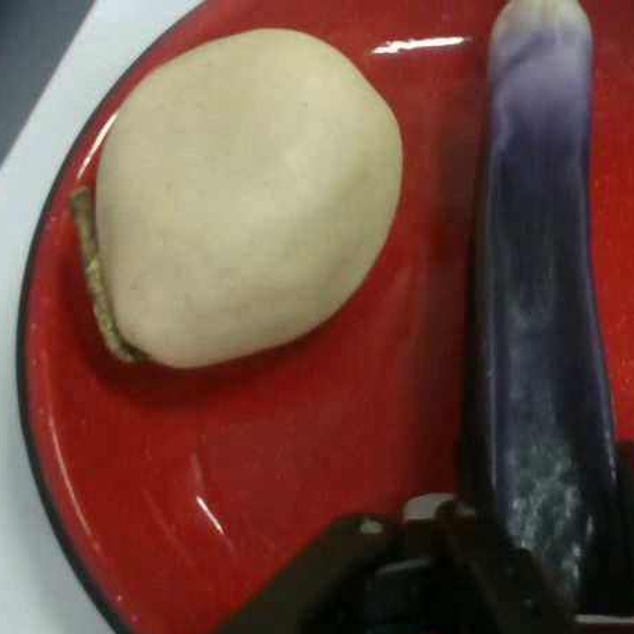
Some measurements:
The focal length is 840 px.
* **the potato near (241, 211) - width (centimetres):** 8
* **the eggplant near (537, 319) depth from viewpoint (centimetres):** 19
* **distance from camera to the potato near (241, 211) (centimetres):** 19
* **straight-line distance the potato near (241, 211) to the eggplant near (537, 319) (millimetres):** 71
